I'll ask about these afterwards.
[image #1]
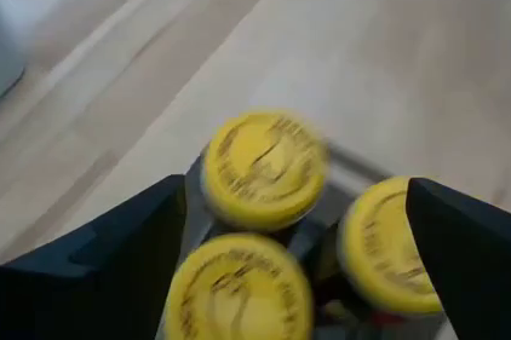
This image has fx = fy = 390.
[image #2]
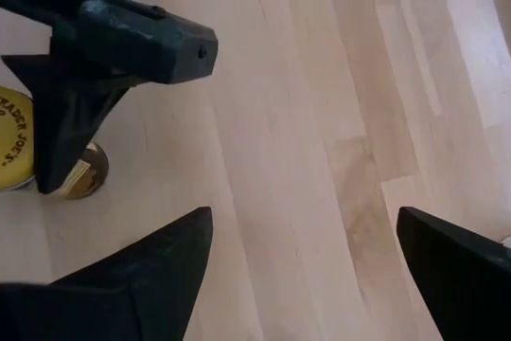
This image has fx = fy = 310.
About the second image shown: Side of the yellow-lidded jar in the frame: left.
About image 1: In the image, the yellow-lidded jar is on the right.
